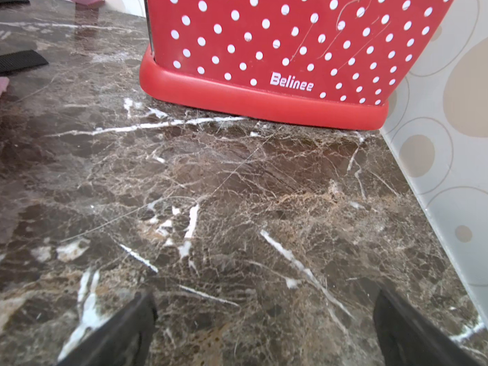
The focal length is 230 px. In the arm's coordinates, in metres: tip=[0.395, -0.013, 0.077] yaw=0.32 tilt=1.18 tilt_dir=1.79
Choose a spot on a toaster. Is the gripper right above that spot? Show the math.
Toaster: at (294, 32)
Where the gripper would land: (239, 331)
Error right in the picture ≈ 0.012 m
Error up in the picture ≈ 0.179 m
Picture right, in the arm's axes = (cos(yaw), sin(yaw)) = (cos(0.32), sin(0.32)) = (0.949, 0.315)
Picture up, in the arm's axes = (-sin(yaw), cos(yaw)) = (-0.315, 0.949)
Move = error right * picture right + error up * picture up = 0.012 * (0.949, 0.315) + 0.179 * (-0.315, 0.949) = (-0.045, 0.174) m
Target = tip + move = (0.395, -0.013) + (-0.045, 0.174) = (0.350, 0.161) m
Length of the move = sqrt((-0.045)^2 + 0.174^2) = 0.180 m
Lined up (within 0.02 m)? 0.180 >= 0.02, so no
